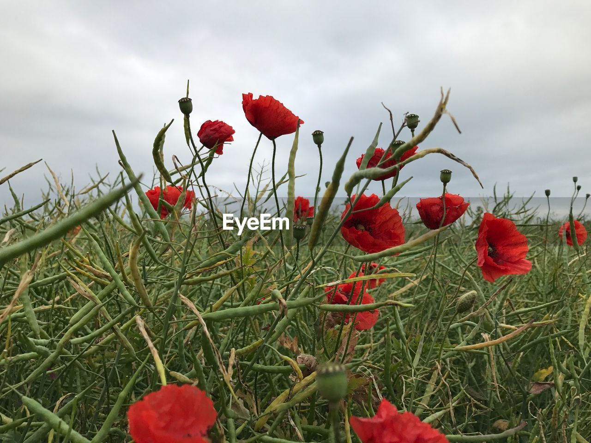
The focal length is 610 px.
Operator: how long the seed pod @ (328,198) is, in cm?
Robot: 7.3 cm
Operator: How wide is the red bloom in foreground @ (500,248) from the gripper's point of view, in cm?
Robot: 6.0 cm
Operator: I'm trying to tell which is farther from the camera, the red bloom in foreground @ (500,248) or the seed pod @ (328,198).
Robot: The red bloom in foreground
